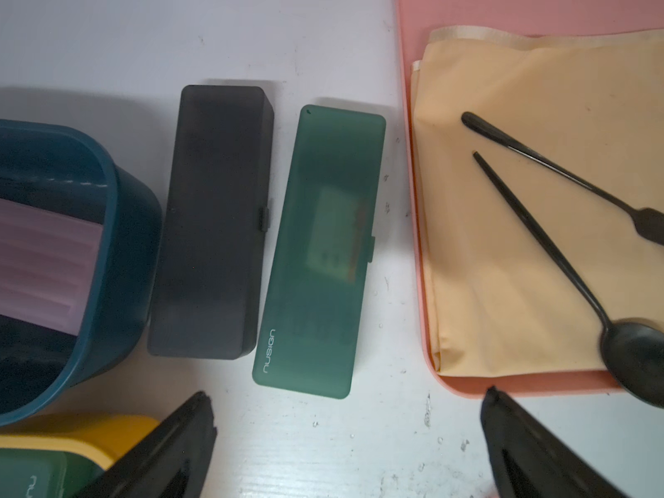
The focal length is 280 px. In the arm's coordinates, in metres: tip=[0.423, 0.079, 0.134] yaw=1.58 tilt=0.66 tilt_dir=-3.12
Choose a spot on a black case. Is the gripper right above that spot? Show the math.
Black case: at (210, 219)
Spot straight below the gripper: (348, 355)
Gap right in the picture ≈ -0.104 m
Gap up in the picture ≈ 0.088 m
Picture right, in the arm's axes = (cos(yaw), sin(yaw)) = (cos(1.58), sin(1.58)) = (-0.009, 1.000)
Picture up, in the arm's axes = (-sin(yaw), cos(yaw)) = (-1.000, -0.009)
Move = gap right * picture right + gap up * picture up = -0.104 * (-0.009, 1.000) + 0.088 * (-1.000, -0.009) = (-0.087, -0.105) m
New position = tip + move = (0.423, 0.079) + (-0.087, -0.105) = (0.336, -0.026) m
Length of the move = sqrt((-0.087)^2 + (-0.105)^2) = 0.136 m
Lined up (within 0.02 m)? 0.136 >= 0.02, so no
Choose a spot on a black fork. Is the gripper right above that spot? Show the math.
Black fork: at (654, 225)
Spot straight below the gripper: (348, 355)
Gap right in the picture ≈ 0.238 m
Gap up in the picture ≈ 0.092 m
Picture right, in the arm's axes = (cos(yaw), sin(yaw)) = (cos(1.58), sin(1.58)) = (-0.009, 1.000)
Picture up, in the arm's axes = (-sin(yaw), cos(yaw)) = (-1.000, -0.009)
Move = gap right * picture right + gap up * picture up = 0.238 * (-0.009, 1.000) + 0.092 * (-1.000, -0.009) = (-0.094, 0.237) m
New position = tip + move = (0.423, 0.079) + (-0.094, 0.237) = (0.329, 0.316) m
Length of the move = sqrt((-0.094)^2 + 0.237^2) = 0.255 m
Lined up (within 0.02 m)? 0.255 >= 0.02, so no
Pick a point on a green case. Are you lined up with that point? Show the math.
Green case: at (323, 250)
Spot straight below the gripper: (348, 355)
Gap right in the picture ≈ -0.019 m
Gap up in the picture ≈ 0.068 m
Picture right, in the arm's axes = (cos(yaw), sin(yaw)) = (cos(1.58), sin(1.58)) = (-0.009, 1.000)
Picture up, in the arm's axes = (-sin(yaw), cos(yaw)) = (-1.000, -0.009)
Move = gap right * picture right + gap up * picture up = -0.019 * (-0.009, 1.000) + 0.068 * (-1.000, -0.009) = (-0.068, -0.020) m
New position = tip + move = (0.423, 0.079) + (-0.068, -0.020) = (0.355, 0.059) m
Length of the move = sqrt((-0.068)^2 + (-0.020)^2) = 0.071 m
Lined up (within 0.02 m)? 0.071 >= 0.02, so no
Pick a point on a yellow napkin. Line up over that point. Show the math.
Yellow napkin: at (551, 216)
Spot straight below the gripper: (348, 355)
Gap right in the picture ≈ 0.159 m
Gap up in the picture ≈ 0.099 m
Picture right, in the arm's axes = (cos(yaw), sin(yaw)) = (cos(1.58), sin(1.58)) = (-0.009, 1.000)
Picture up, in the arm's axes = (-sin(yaw), cos(yaw)) = (-1.000, -0.009)
Move = gap right * picture right + gap up * picture up = 0.159 * (-0.009, 1.000) + 0.099 * (-1.000, -0.009) = (-0.100, 0.158) m
New position = tip + move = (0.423, 0.079) + (-0.100, 0.158) = (0.323, 0.237) m
Length of the move = sqrt((-0.100)^2 + 0.158^2) = 0.187 m
Lined up before the move (within 0.02 m)? 0.187 >= 0.02, so no
